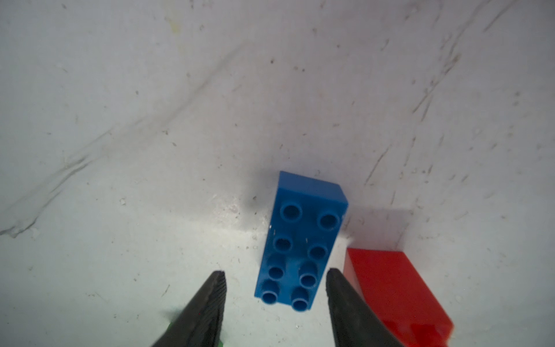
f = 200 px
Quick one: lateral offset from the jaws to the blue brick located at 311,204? Around 1.5 centimetres to the right.
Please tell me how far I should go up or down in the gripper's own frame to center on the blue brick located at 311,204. You'd move 3.7 centimetres up.
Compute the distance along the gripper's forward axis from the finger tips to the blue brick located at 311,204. Estimated 0.8 centimetres.
